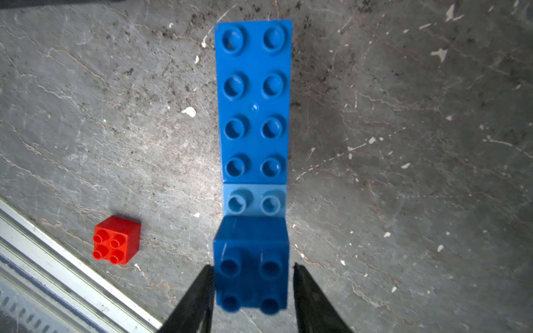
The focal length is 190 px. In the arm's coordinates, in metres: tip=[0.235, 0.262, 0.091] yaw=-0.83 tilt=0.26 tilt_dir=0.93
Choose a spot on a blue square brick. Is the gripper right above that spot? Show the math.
Blue square brick: at (250, 276)
Spot straight below the gripper: (258, 273)
Error right in the image ≈ -0.003 m
Error up in the image ≈ 0.008 m
Image right, in the arm's axes = (cos(yaw), sin(yaw)) = (cos(-0.83), sin(-0.83)) = (0.675, -0.738)
Image up, in the arm's axes = (-sin(yaw), cos(yaw)) = (0.738, 0.675)
Move = error right * image right + error up * image up = -0.003 * (0.675, -0.738) + 0.008 * (0.738, 0.675) = (0.004, 0.008) m
Target = tip + move = (0.235, 0.262) + (0.004, 0.008) = (0.239, 0.270) m
Distance to move = sqrt(0.004^2 + 0.008^2) = 0.009 m
Lined up (within 0.02 m)? 0.009 < 0.02, so yes
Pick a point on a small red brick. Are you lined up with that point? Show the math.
Small red brick: at (117, 240)
Spot straight below the gripper: (258, 273)
Error right in the image ≈ -0.128 m
Error up in the image ≈ -0.026 m (as if seen from straight overhead; perspective puts the point's pixel above the landing spot)
Image right, in the arm's axes = (cos(yaw), sin(yaw)) = (cos(-0.83), sin(-0.83)) = (0.675, -0.738)
Image up, in the arm's axes = (-sin(yaw), cos(yaw)) = (0.738, 0.675)
Move = error right * image right + error up * image up = -0.128 * (0.675, -0.738) + (-0.026) * (0.738, 0.675) = (-0.106, 0.077) m
Target = tip + move = (0.235, 0.262) + (-0.106, 0.077) = (0.129, 0.339) m
Distance to move = sqrt((-0.106)^2 + 0.077^2) = 0.131 m
Lined up (within 0.02 m)? 0.131 >= 0.02, so no
